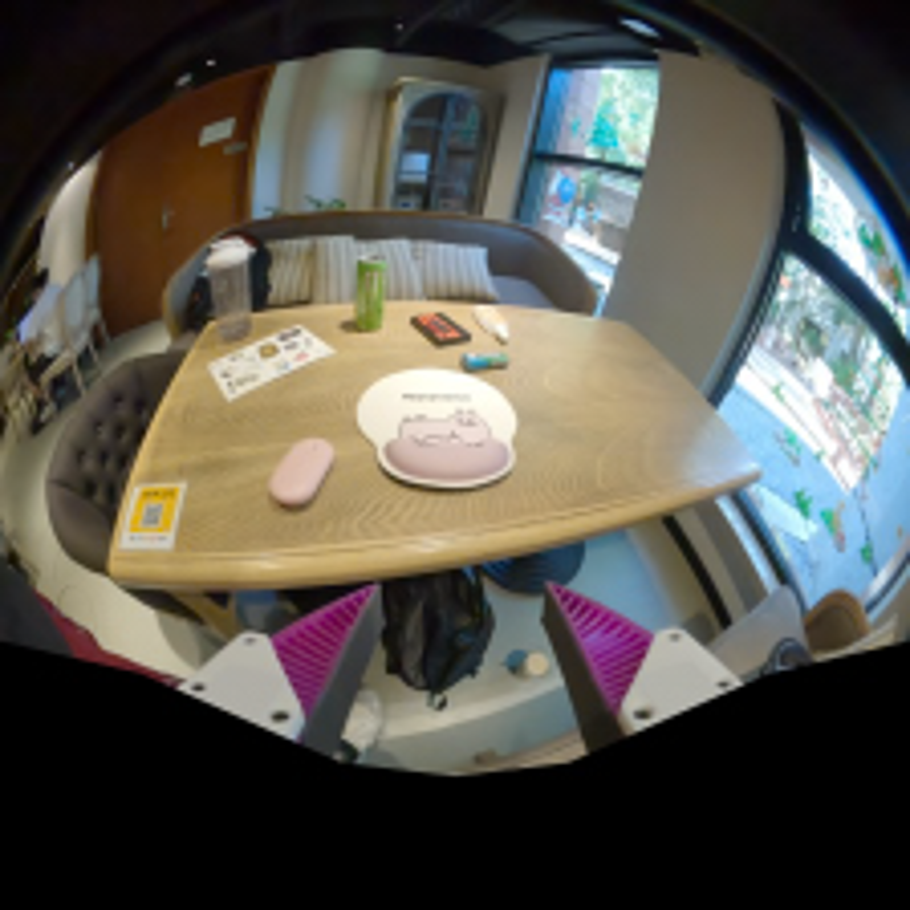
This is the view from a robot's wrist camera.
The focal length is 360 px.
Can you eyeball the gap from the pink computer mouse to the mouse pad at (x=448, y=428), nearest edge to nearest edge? 56 mm
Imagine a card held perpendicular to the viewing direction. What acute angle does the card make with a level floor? 44°
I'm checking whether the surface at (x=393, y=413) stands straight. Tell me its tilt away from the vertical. 89°
